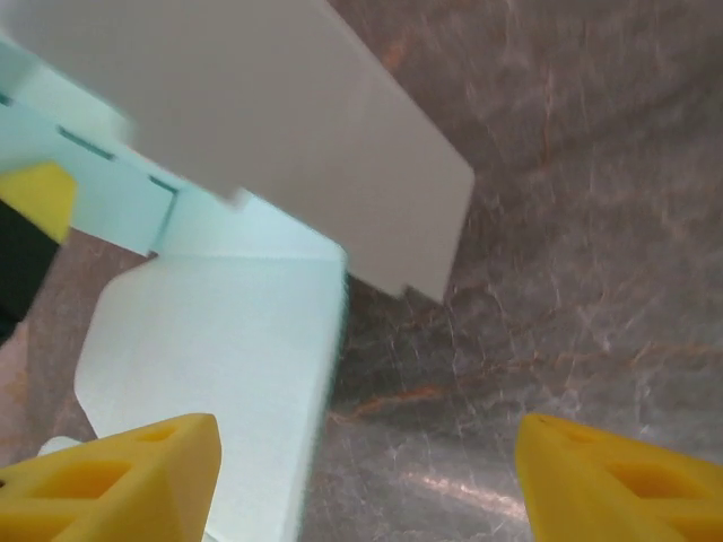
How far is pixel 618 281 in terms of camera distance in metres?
0.162

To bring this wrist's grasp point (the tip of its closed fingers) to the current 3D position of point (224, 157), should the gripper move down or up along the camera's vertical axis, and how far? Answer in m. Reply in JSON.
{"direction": "up", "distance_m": 0.051}

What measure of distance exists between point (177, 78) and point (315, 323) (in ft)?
0.329

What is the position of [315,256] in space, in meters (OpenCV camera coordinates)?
(-0.018, -0.004, 0.156)

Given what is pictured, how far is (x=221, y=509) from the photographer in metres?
0.154

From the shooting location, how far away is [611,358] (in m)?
0.162

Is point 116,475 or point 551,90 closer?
point 116,475

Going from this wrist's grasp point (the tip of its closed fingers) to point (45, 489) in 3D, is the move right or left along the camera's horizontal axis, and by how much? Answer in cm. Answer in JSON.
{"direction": "left", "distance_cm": 4.7}

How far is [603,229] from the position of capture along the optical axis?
0.165 m

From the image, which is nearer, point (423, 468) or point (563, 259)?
point (563, 259)

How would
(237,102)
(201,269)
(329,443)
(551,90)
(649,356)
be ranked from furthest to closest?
(329,443) → (201,269) → (551,90) → (649,356) → (237,102)

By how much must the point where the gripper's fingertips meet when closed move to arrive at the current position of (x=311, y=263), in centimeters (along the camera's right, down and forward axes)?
(-2.0, -3.6, 6.3)

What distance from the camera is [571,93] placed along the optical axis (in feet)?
0.571

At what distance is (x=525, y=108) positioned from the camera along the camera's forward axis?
18.5 cm

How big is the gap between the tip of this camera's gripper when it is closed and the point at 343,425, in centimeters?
15.2

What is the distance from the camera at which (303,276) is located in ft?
0.517

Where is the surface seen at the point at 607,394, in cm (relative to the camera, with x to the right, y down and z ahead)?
(8.9, 4.7, 16.2)

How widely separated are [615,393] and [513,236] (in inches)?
2.79

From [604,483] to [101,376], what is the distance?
0.243 meters

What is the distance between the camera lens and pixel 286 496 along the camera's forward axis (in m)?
0.140

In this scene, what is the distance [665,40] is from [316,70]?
0.147 meters

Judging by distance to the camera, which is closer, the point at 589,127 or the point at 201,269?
the point at 589,127

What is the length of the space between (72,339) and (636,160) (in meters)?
0.522

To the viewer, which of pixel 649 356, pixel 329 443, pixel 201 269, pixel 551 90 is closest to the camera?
pixel 649 356

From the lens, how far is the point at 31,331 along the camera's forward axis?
0.543 meters

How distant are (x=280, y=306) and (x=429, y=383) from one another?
0.086m

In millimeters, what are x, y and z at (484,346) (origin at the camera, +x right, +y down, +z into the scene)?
(51, 34, 192)
